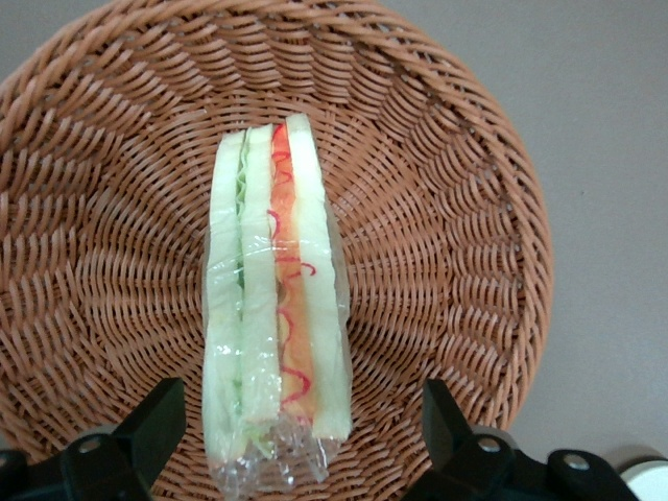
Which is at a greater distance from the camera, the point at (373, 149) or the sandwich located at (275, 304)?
the point at (373, 149)
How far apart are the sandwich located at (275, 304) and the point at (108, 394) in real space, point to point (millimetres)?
approx. 161 millimetres
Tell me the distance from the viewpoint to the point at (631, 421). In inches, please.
approx. 11.3 inches
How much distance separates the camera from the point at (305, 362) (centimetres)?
approx. 13.9 centimetres
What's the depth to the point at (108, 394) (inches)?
approx. 9.4 inches
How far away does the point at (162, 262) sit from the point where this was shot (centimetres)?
approx. 23.7 centimetres
